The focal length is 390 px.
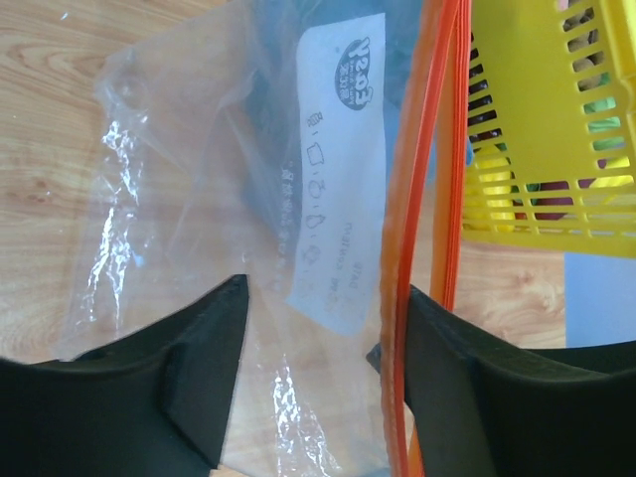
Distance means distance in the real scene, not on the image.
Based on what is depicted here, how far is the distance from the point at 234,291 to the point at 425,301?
0.064 m

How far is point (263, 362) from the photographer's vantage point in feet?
1.176

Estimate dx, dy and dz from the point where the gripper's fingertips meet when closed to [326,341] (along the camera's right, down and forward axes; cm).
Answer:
(0.3, 8.2, 24.3)

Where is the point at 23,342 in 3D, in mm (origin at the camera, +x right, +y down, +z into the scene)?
(-212, 71, 269)

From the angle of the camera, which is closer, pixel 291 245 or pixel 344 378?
pixel 291 245

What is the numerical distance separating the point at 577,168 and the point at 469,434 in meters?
0.325

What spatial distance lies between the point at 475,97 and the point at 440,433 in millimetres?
365

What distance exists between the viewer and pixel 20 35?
0.905 feet

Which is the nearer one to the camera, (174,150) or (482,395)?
(482,395)

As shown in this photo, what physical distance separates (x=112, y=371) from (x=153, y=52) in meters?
0.335

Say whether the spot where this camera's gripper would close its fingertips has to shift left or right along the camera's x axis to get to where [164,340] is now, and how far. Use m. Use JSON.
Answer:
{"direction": "left", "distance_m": 0.035}

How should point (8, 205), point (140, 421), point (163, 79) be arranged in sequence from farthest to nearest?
point (163, 79) → point (8, 205) → point (140, 421)

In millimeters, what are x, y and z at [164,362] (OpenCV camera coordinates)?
(-32, 24, 77)

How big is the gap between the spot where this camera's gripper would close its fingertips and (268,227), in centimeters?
22.5

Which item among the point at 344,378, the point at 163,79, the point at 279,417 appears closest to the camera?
the point at 163,79

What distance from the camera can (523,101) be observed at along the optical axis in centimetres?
34.3

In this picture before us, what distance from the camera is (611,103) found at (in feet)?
0.941

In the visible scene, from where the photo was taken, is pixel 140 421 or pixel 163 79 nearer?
pixel 140 421

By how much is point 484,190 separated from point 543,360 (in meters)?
0.374

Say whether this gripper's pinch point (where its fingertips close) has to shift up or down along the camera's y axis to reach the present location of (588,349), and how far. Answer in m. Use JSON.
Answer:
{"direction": "down", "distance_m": 0.022}

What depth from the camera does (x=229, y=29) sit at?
35.5 cm

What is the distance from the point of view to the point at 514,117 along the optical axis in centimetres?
35.7

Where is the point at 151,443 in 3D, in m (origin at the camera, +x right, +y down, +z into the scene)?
(-0.033, 0.038, 0.072)

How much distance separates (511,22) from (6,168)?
16.03 inches

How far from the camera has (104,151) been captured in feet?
0.984

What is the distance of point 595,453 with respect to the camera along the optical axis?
0.157 ft

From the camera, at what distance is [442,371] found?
0.314 feet
